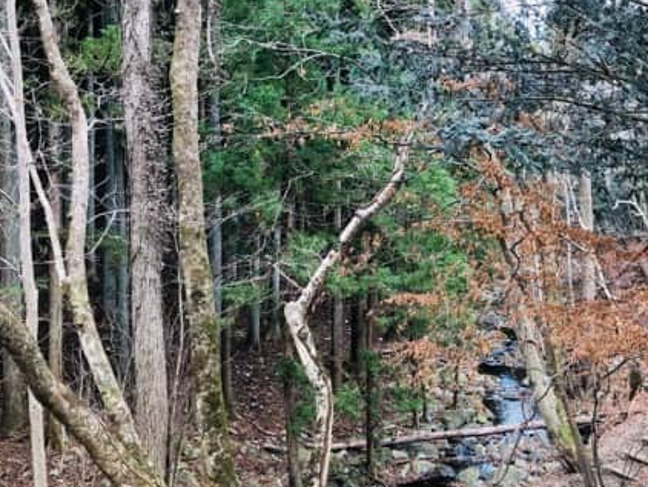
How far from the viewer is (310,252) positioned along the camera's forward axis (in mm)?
8881

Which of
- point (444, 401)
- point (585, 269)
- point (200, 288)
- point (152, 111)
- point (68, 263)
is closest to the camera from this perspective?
point (200, 288)

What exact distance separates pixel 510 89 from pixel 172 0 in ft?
26.3

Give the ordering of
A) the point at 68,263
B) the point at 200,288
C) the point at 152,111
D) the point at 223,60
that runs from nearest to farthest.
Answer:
the point at 200,288 → the point at 68,263 → the point at 152,111 → the point at 223,60

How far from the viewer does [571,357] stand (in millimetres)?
6884

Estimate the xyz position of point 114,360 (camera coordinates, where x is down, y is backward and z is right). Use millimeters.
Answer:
(1601, -10318, -2861)

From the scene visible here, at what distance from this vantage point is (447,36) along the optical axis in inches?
186

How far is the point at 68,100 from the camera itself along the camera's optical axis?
228 inches

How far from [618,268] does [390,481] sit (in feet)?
17.4

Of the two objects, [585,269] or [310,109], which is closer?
[310,109]

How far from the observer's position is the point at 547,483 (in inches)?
382

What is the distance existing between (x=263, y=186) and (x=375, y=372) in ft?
12.7

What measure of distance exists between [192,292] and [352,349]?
863 centimetres

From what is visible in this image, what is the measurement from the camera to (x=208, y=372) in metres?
4.39

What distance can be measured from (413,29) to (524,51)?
3.71 ft

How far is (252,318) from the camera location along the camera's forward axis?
14.5 metres

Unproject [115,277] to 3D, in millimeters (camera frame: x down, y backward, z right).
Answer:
(573, -13025, -3612)

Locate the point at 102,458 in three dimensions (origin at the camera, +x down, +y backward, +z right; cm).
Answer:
(104, -365, -106)

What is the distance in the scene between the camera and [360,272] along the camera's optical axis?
413 inches

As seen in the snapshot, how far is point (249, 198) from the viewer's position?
10.6 m

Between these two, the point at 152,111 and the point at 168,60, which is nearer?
the point at 152,111

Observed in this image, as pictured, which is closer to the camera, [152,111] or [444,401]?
[152,111]

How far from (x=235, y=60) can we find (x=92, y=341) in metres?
5.71
